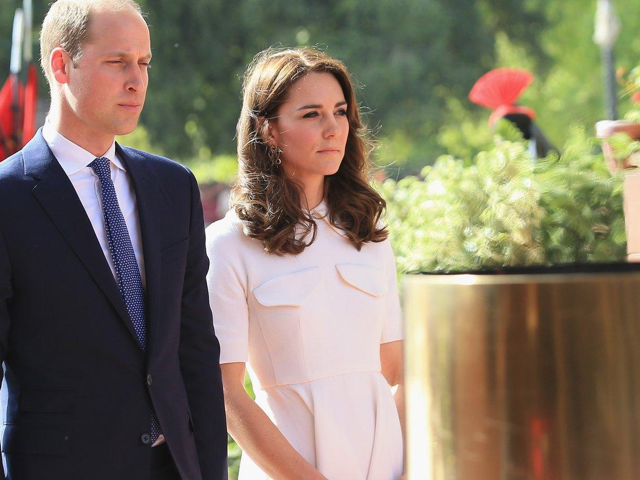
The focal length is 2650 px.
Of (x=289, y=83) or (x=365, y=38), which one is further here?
(x=365, y=38)

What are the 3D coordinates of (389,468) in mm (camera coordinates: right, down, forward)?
(179, 592, 6870)

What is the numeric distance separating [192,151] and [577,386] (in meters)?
63.8

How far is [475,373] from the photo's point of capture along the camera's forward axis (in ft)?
6.65

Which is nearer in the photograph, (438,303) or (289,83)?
(438,303)

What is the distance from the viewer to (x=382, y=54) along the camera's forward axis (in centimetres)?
6418

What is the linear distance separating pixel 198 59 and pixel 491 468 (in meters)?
62.9

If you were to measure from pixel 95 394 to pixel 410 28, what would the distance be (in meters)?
59.3

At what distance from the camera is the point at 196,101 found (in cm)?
6496

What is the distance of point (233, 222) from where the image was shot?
6.93 meters

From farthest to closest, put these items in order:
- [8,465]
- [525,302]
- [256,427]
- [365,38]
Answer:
[365,38], [256,427], [8,465], [525,302]

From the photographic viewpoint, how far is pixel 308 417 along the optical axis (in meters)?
6.71

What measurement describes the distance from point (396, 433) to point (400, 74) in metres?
56.5

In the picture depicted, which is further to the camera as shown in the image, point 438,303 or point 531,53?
point 531,53

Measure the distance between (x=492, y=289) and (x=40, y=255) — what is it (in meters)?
3.53

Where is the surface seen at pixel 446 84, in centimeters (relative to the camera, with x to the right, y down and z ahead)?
(317, -389, 6650)

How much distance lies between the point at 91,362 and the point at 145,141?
58.6 meters

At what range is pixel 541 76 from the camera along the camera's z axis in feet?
229

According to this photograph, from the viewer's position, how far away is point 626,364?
75.8 inches

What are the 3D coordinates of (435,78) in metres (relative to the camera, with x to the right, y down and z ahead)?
(2.87, -4.01, 65.93)

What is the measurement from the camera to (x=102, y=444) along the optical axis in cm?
546

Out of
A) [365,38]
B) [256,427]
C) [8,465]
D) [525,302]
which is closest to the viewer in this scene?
[525,302]

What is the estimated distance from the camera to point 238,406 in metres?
6.65
